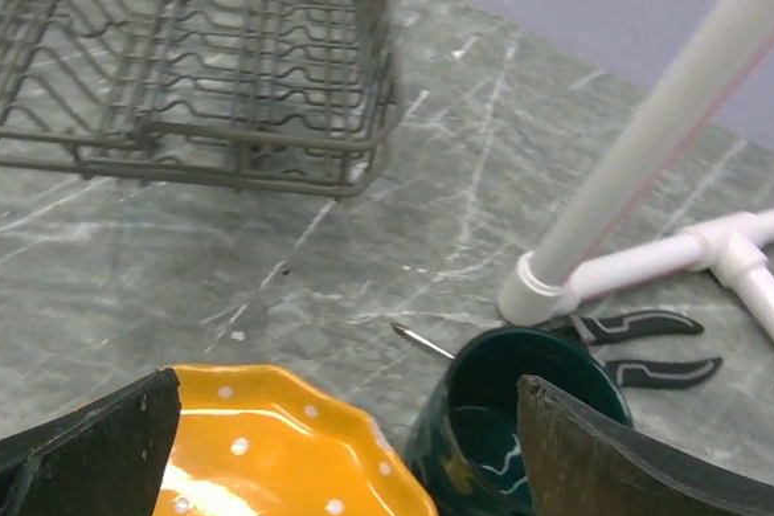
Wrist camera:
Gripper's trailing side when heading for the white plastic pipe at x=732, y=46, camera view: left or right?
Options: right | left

left

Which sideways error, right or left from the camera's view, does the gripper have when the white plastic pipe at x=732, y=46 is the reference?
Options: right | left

left

